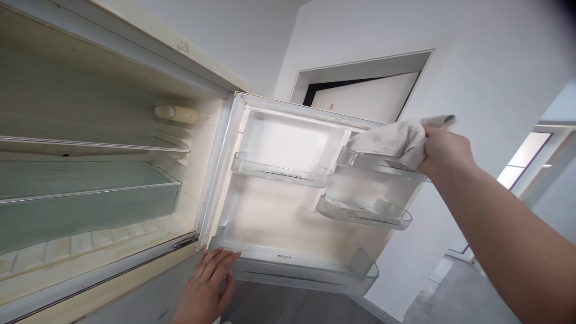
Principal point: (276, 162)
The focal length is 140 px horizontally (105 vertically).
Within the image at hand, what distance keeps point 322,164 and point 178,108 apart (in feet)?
1.466

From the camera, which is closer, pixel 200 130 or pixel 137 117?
pixel 200 130

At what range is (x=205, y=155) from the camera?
39.4 centimetres

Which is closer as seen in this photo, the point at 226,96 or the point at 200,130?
the point at 226,96

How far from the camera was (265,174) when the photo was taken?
0.262 meters

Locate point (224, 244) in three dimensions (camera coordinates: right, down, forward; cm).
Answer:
(-14.9, 31.3, 40.1)

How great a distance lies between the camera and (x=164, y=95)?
0.452 metres

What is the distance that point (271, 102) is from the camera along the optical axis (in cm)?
30.7

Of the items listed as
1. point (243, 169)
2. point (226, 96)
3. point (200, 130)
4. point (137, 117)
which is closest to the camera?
point (243, 169)

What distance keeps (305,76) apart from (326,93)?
1.019 feet

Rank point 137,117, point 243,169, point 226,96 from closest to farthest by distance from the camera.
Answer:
point 243,169 → point 226,96 → point 137,117

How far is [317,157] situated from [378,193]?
0.213 meters

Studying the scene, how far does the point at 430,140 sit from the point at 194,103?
0.579 m

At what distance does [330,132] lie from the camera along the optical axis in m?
0.333

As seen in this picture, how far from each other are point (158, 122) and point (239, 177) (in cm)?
55.1

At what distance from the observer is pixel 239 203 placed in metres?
0.385

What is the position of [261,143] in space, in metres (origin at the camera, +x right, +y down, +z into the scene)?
(-0.036, -0.061, 0.337)

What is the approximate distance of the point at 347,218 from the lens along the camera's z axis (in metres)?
0.283

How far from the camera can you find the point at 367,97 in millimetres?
1083

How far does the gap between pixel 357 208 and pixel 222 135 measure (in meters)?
0.437

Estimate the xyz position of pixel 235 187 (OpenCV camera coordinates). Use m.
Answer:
(-0.109, 0.087, 0.370)

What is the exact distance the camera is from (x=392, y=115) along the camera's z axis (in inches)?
38.20

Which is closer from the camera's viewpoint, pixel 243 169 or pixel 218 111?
pixel 243 169
